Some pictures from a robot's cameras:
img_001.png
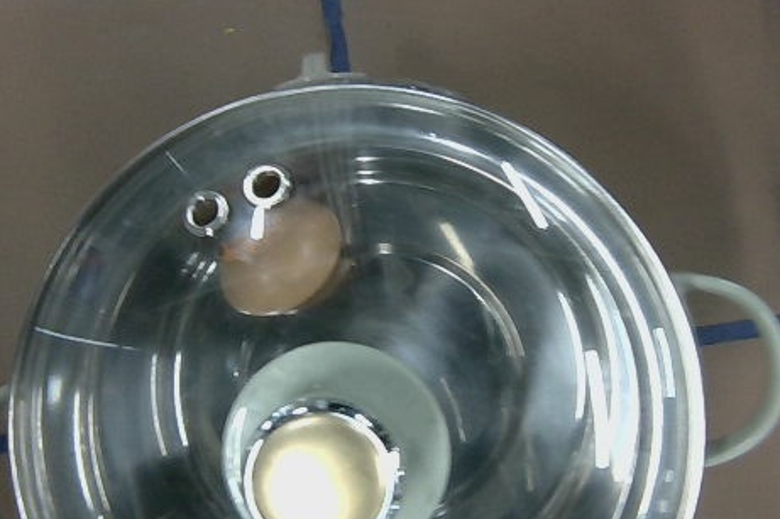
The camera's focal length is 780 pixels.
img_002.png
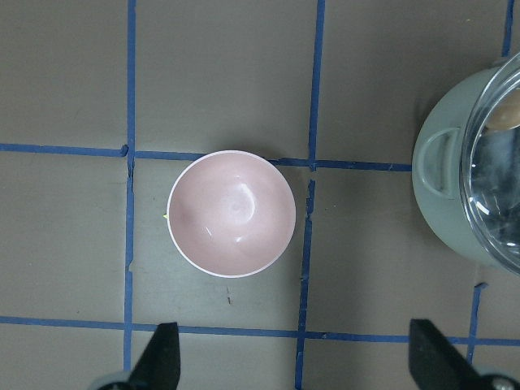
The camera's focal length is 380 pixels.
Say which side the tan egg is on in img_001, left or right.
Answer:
left
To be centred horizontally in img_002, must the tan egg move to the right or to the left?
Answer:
left
